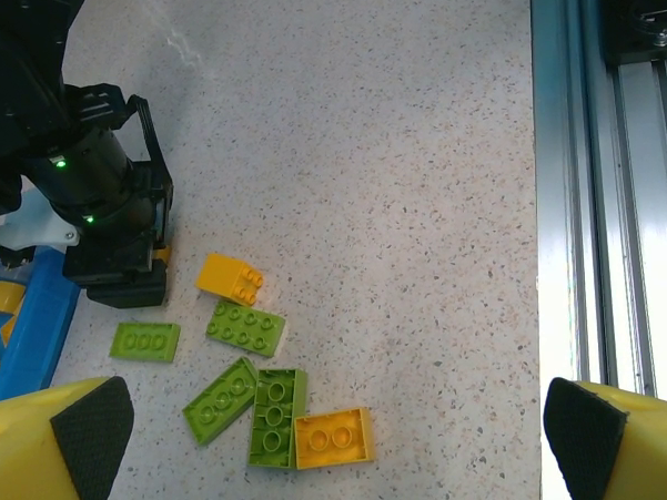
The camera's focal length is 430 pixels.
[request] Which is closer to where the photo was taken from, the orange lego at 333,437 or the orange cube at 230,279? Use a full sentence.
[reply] Weighing the orange lego at 333,437 against the orange cube at 230,279 for camera distance, the nearer is the orange lego.
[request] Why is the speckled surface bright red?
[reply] It isn't red; the speckled surface is a pale grey-beige.
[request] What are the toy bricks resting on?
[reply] The loose toy bricks are resting on a pale speckled surface.
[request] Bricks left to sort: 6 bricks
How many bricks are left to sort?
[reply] There are 6 bricks left to sort.
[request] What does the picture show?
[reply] Green and yellow-orange toy bricks lie on a speckled surface, with a black robotic device and part of a blue container at the left and yellow-and-black gripper fingers at the bottom corners.
